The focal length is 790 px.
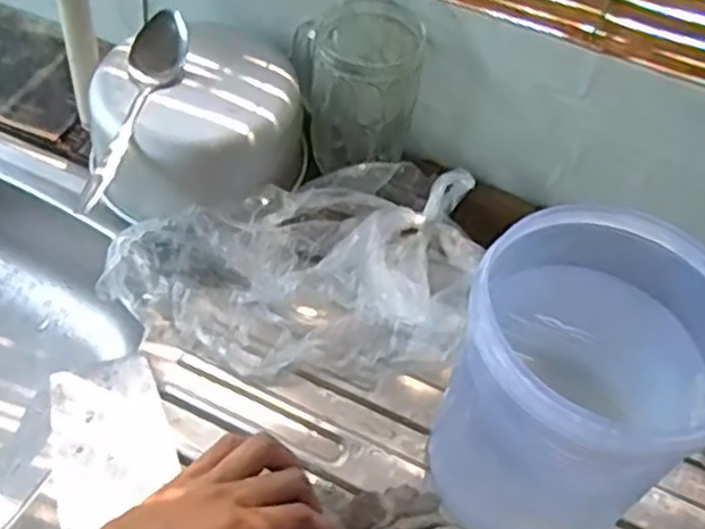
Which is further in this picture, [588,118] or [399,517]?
[588,118]

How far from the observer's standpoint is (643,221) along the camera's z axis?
0.418 meters

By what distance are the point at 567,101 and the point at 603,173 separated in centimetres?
6.2

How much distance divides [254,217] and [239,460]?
18.4 centimetres

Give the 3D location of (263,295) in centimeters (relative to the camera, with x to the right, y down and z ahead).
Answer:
(-6.3, 2.2, 55.0)

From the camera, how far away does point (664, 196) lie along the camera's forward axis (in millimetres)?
568

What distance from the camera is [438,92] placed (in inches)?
24.17

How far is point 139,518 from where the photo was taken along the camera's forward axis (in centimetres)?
41.0

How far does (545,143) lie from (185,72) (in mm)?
267

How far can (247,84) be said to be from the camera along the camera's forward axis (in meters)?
0.564

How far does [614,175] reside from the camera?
0.578 m

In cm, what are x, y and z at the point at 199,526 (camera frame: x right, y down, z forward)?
(-7.7, 13.1, 39.4)

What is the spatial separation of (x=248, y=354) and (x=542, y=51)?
0.929 ft

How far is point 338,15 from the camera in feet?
1.850

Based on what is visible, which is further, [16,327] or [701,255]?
[16,327]

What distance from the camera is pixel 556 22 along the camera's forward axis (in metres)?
0.648

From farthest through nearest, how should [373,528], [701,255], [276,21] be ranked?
[276,21] → [373,528] → [701,255]

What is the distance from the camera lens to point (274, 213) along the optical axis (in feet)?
1.807

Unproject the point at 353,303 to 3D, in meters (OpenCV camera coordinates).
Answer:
(0.000, 0.027, 0.546)

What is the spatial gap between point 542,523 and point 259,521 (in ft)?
0.514

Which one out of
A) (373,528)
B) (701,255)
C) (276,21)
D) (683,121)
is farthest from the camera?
(276,21)

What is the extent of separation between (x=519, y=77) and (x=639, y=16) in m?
0.134

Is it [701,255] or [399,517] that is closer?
[701,255]
